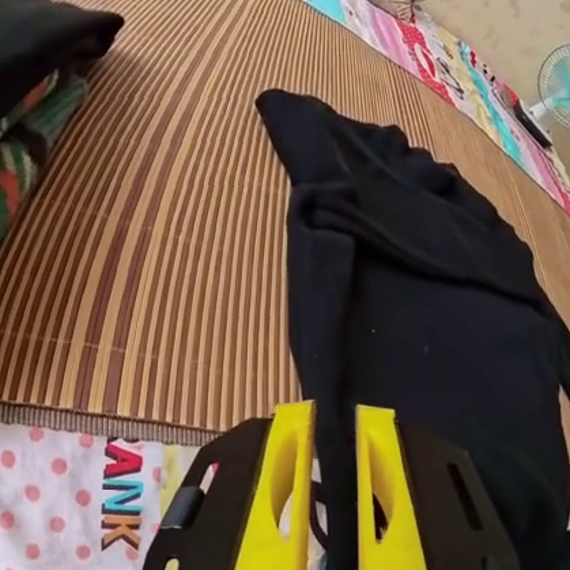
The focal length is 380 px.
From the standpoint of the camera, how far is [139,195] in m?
0.336

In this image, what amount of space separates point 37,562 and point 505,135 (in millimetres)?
1430

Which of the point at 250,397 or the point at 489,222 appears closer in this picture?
the point at 250,397

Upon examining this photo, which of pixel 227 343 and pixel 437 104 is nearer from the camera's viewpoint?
pixel 227 343

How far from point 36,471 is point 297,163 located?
0.382 m

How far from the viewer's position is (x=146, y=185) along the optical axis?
344 millimetres

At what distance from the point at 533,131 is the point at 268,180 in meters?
1.511

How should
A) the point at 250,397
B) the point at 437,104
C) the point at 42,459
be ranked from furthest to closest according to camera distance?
the point at 437,104, the point at 250,397, the point at 42,459

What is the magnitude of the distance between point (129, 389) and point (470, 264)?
464 millimetres

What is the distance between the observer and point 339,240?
1.272ft

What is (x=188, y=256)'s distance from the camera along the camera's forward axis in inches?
12.89

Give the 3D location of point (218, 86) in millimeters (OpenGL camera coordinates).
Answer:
(-87, 253, -469)

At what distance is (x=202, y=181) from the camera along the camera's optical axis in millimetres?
376

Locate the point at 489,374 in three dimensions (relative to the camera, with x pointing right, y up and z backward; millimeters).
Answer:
(260, -102, -436)

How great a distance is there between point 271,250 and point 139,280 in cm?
13.1

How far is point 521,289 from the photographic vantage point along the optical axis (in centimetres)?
56.5

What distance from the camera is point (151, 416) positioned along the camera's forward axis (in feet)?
0.807

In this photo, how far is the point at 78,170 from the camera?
0.320 meters

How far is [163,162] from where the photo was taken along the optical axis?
0.368 m

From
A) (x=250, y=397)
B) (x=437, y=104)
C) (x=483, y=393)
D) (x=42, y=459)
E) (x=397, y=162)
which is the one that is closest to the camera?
(x=42, y=459)

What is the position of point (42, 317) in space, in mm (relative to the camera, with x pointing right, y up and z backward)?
(-170, -11, -247)

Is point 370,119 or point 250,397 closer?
point 250,397

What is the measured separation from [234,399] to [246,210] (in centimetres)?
18.9
